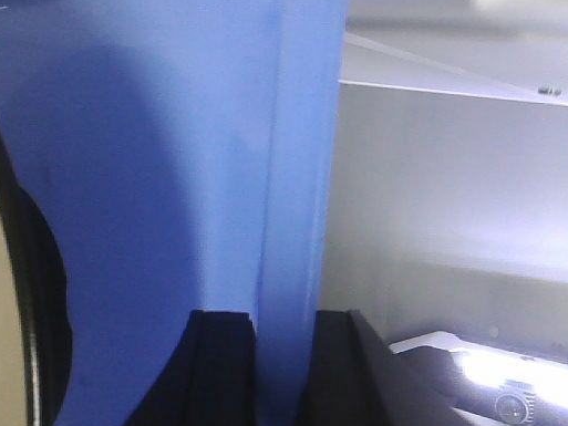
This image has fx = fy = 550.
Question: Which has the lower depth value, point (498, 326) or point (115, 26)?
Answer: point (115, 26)

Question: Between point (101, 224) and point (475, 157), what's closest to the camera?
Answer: point (101, 224)

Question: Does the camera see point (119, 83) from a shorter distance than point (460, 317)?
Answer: yes

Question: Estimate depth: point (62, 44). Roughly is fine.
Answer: roughly 0.19m

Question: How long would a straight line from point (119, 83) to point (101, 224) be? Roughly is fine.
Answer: roughly 0.05m

